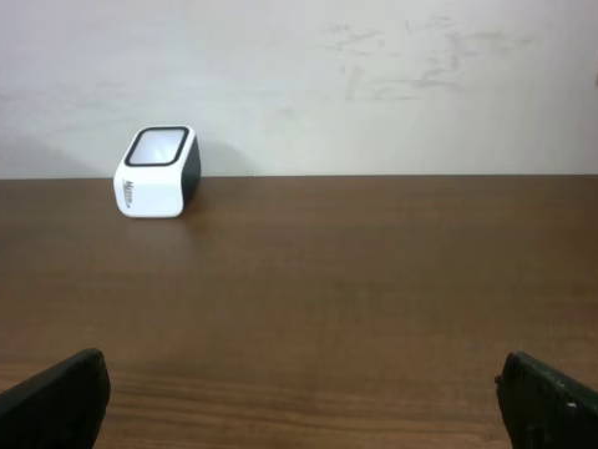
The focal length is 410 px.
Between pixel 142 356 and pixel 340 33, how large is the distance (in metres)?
0.46

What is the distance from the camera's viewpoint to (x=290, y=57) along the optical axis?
21.97 inches

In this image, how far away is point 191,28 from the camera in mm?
551

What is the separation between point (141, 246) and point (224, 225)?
0.332 feet

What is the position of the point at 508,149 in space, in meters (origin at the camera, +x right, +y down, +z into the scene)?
(0.309, -0.111, 0.590)

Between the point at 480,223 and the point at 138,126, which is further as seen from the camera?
the point at 138,126

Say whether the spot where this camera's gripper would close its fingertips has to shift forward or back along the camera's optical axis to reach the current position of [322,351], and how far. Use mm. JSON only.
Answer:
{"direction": "forward", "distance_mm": 226}

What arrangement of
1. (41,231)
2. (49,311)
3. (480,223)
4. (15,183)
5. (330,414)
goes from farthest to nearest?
1. (15,183)
2. (41,231)
3. (480,223)
4. (49,311)
5. (330,414)

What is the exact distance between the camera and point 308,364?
1.018 ft

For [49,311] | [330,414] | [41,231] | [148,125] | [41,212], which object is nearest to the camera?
[330,414]

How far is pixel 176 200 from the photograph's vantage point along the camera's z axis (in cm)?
51.7

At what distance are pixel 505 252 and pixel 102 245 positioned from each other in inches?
17.97

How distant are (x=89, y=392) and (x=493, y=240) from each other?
1.466 feet

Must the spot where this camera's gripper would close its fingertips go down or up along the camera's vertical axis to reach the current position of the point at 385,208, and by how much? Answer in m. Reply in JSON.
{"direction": "up", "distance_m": 0.055}

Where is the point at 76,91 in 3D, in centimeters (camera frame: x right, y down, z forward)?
(-33.7, -20.1, 60.9)

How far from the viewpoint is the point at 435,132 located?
0.59 metres

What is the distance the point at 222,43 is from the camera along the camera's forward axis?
55.7 cm

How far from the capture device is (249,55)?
22.09 inches

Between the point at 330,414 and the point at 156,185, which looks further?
the point at 156,185

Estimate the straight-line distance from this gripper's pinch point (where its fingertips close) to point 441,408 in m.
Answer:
0.22

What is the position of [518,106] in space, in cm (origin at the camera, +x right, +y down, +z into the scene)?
(30.8, -16.5, 56.0)

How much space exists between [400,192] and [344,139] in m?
0.12

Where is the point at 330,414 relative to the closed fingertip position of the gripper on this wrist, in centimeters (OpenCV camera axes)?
(2.1, 9.4, 17.7)

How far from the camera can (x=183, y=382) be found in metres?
0.30

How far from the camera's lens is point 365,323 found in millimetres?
345
